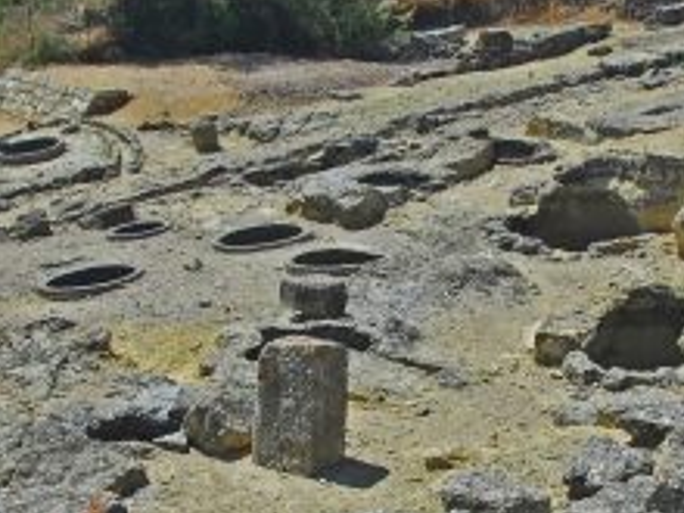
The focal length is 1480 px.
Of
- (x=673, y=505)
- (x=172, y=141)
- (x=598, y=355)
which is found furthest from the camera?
(x=172, y=141)

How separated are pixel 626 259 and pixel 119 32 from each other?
71.1 feet

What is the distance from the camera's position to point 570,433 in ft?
41.5

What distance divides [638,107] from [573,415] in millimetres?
12369

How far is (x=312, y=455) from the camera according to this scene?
12135mm

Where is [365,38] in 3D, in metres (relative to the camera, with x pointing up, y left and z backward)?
(5.43, -0.62, -37.73)

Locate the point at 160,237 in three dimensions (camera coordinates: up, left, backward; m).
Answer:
(0.24, 2.48, -20.81)

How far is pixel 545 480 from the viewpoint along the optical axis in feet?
37.7

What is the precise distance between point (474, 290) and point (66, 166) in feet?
36.1

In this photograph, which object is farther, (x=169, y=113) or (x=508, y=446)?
(x=169, y=113)

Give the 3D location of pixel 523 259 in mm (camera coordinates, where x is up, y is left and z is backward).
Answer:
(-38, -2332, -18926)

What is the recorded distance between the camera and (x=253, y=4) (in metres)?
38.6

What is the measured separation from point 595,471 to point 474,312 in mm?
6131

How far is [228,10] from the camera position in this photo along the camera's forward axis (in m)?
38.5

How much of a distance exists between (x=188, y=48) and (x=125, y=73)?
9.83 ft

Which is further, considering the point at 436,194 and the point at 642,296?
the point at 436,194

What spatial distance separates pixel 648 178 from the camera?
20.6 meters

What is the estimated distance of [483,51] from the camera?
33440mm

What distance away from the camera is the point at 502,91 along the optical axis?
2747 centimetres

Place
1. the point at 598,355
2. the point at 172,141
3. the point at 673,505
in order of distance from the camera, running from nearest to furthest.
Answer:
1. the point at 673,505
2. the point at 598,355
3. the point at 172,141

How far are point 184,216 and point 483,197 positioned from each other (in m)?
4.38

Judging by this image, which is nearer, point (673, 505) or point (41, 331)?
point (673, 505)

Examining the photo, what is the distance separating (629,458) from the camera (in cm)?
1095
